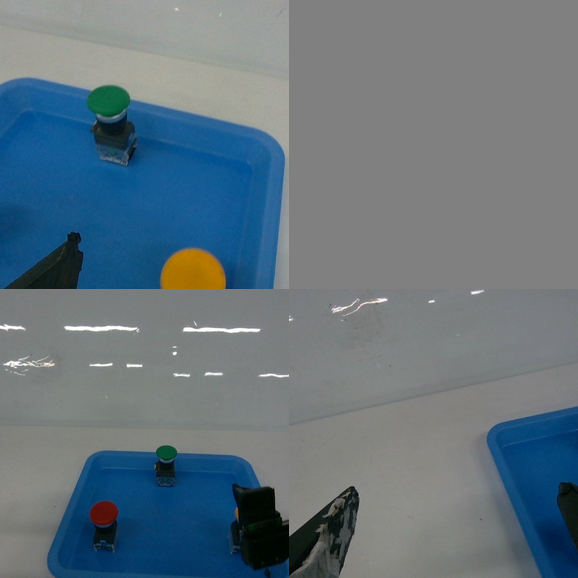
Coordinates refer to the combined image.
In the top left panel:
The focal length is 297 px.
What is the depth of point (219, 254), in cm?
26.2
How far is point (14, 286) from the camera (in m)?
0.075
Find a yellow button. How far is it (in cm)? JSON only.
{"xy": [192, 287], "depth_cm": 17.2}
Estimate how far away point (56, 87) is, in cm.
34.0
